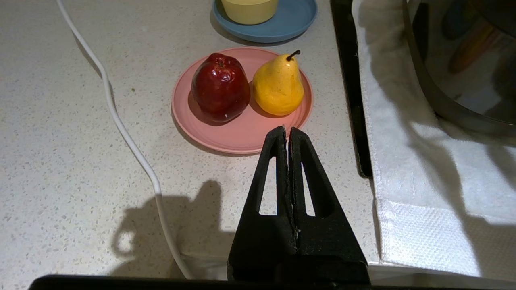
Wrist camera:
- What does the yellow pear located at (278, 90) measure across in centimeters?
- 6.3cm
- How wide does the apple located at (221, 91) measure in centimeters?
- 7.0cm
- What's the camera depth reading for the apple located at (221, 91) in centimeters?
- 31.7cm
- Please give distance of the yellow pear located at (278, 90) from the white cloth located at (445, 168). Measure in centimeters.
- 23.5cm
